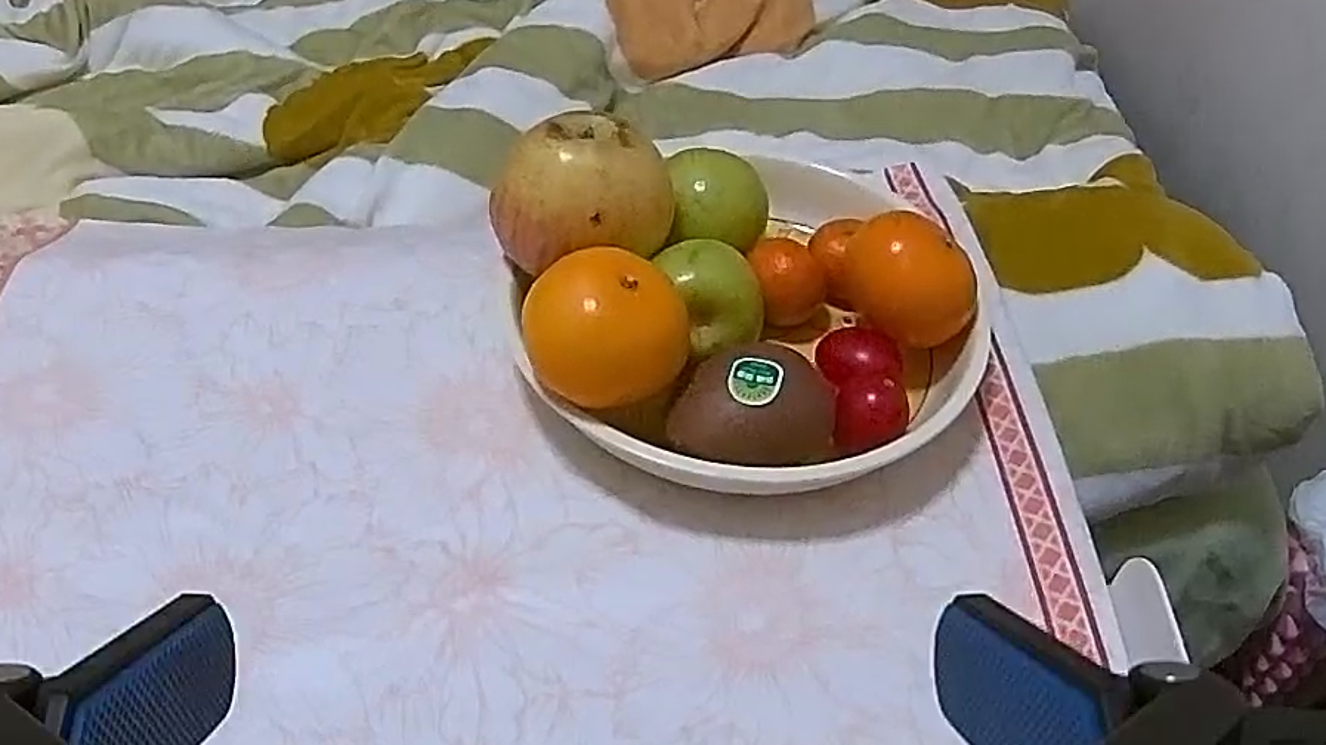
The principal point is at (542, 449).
Express the location of the kiwi relative to the camera as a 3D vector in inches, with the axes being x right, y down, z forward.
=> (2.5, 0.9, 15.2)
